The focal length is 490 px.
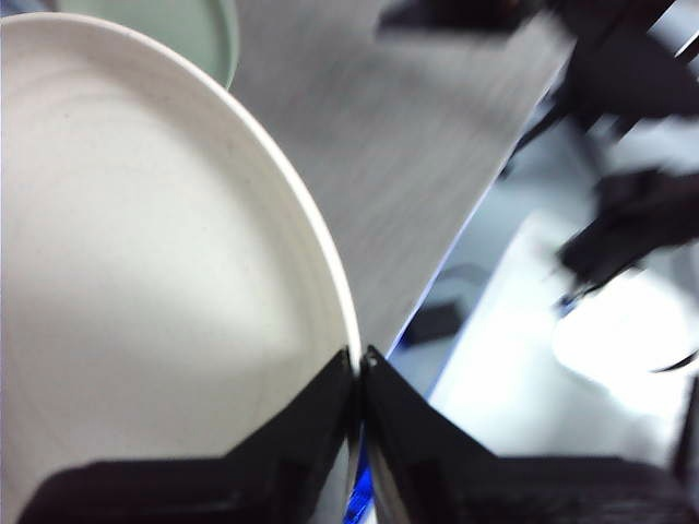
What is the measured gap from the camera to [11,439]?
0.192 m

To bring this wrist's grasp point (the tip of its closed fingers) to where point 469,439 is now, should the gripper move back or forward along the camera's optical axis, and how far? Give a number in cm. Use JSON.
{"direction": "back", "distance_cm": 4.8}

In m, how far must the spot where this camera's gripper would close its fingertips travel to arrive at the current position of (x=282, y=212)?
0.047

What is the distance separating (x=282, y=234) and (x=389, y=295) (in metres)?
0.354

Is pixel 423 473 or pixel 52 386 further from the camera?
pixel 52 386

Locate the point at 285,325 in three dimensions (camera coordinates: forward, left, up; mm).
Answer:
(151, 22, -19)

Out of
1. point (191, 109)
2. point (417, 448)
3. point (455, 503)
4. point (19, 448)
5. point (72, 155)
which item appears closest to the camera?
point (455, 503)

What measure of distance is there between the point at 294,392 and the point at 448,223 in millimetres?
427

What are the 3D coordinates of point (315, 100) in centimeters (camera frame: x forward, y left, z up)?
(59.5, 5.1, 19.4)

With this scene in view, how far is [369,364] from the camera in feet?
0.386

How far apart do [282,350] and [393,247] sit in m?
0.375

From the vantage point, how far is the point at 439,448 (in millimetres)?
81

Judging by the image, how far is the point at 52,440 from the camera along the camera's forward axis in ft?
0.608

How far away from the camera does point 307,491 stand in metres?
0.074

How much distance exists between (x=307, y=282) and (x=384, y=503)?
67mm

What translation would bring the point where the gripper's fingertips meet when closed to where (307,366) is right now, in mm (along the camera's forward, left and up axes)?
(16, 15, -4)

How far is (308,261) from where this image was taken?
0.138 m

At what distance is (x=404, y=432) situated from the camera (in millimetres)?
86

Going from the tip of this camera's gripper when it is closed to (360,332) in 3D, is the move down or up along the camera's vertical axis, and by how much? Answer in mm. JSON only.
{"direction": "down", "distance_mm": 39}

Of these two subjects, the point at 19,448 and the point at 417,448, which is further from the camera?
the point at 19,448

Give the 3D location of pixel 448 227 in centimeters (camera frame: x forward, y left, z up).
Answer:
(54.8, -10.0, 3.9)

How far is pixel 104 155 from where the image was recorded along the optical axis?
0.522 ft

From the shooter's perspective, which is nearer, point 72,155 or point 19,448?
point 72,155

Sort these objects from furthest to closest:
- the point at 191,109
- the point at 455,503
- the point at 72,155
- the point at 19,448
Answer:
the point at 19,448 > the point at 72,155 > the point at 191,109 > the point at 455,503

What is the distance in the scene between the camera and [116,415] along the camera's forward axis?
17.5 centimetres

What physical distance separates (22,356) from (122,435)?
0.049m
